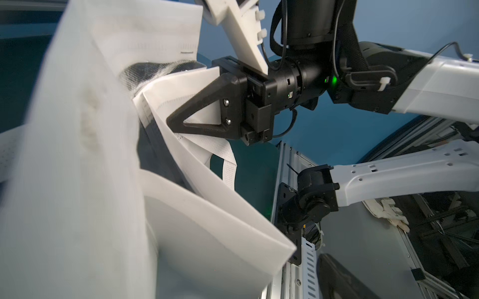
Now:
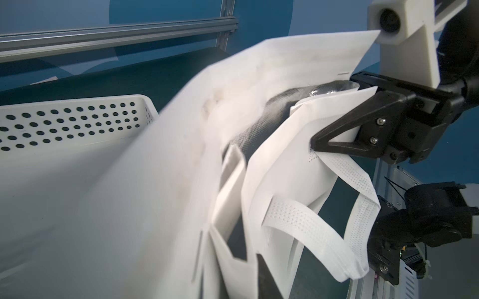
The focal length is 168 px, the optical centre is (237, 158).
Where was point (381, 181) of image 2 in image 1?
[285, 168]
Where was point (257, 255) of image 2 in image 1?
moved
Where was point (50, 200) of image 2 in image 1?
out of view
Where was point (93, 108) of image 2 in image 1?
out of view
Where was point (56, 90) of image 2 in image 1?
out of view
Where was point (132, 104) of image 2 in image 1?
out of view
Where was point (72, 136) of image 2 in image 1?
out of view
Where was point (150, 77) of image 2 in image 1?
out of view
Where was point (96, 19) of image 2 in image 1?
out of view
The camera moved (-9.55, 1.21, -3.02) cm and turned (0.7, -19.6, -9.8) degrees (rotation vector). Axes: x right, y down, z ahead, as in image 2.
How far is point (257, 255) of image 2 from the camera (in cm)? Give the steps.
In image 1: it moved, so can't triangulate
Estimated depth ≈ 7.3 cm
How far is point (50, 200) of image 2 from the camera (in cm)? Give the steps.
In image 1: out of view, so can't triangulate
Estimated depth ≈ 23.7 cm
